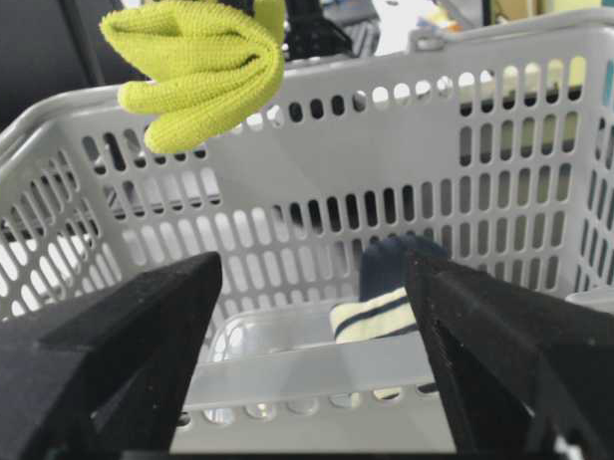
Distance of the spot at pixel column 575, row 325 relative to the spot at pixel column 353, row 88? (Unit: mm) Straight line: 380 millimetres.
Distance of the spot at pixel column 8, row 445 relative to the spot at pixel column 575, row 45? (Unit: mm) Straight line: 454 millimetres.
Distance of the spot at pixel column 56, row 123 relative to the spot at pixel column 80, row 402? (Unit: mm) Straight line: 425 millimetres.
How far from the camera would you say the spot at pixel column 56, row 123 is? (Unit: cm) About 46.5 centimetres from the camera.
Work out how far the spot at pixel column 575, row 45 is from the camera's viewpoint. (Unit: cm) The camera is 44.4 centimetres from the spot at pixel column 575, row 45.
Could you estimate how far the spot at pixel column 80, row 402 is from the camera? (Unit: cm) Maybe 8.0 centimetres.
